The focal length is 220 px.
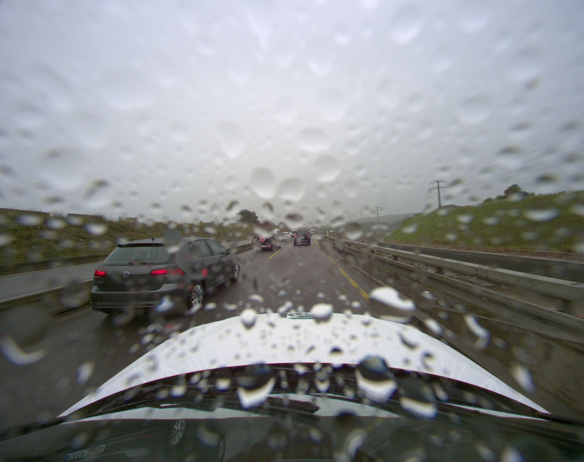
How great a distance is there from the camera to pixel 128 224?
26210 mm

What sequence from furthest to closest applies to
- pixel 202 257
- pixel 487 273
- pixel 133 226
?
pixel 133 226 > pixel 202 257 > pixel 487 273

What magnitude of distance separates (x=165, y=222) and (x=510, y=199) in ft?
141

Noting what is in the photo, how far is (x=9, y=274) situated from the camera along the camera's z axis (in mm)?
9048

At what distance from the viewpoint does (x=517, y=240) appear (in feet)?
6.44

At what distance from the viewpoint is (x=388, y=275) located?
6802 millimetres

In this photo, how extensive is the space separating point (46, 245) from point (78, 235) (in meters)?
4.84

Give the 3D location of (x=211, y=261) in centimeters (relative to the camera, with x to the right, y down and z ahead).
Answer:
(-194, 71, 500)

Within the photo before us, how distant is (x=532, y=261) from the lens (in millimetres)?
1913

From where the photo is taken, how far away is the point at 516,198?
6.47 ft

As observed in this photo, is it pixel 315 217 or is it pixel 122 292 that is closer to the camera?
pixel 122 292

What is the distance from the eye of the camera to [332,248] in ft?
60.0

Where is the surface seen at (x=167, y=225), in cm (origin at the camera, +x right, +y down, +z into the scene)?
(-2232, -79, 3779)

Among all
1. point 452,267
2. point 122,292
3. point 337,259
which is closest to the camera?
point 122,292

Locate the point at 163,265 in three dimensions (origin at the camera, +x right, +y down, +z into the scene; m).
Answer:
(-2.06, 0.55, 3.39)

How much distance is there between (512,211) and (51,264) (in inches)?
653

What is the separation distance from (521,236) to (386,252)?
480 cm

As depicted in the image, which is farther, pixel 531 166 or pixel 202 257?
pixel 202 257

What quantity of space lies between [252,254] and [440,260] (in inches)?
540

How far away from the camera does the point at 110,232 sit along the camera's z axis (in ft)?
74.4

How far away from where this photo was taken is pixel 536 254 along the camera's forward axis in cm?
190

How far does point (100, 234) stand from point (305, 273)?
23660 millimetres

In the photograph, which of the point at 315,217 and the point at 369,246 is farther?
the point at 315,217
